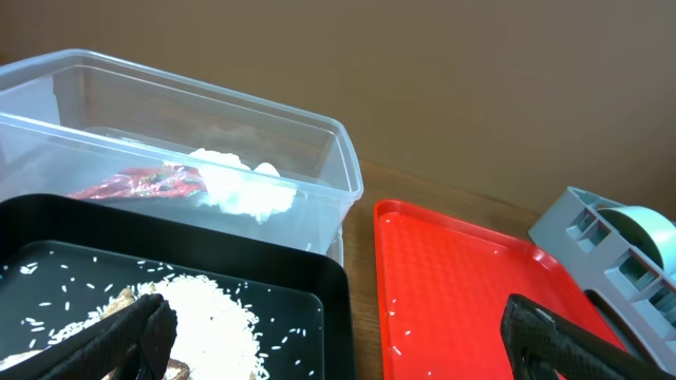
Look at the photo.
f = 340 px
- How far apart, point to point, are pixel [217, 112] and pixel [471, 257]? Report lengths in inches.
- Roughly 15.1 inches in a straight line.
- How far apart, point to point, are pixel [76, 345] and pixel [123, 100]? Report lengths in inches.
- Roughly 16.9 inches in a straight line.
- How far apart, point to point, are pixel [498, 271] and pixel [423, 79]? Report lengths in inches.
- Roughly 12.7 inches in a straight line.
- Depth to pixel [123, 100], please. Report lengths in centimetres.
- It's roughly 41.2 centimetres from the lens.
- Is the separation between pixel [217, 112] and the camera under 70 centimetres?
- yes
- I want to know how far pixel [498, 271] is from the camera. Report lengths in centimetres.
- Somewhere near 45.6 centimetres.
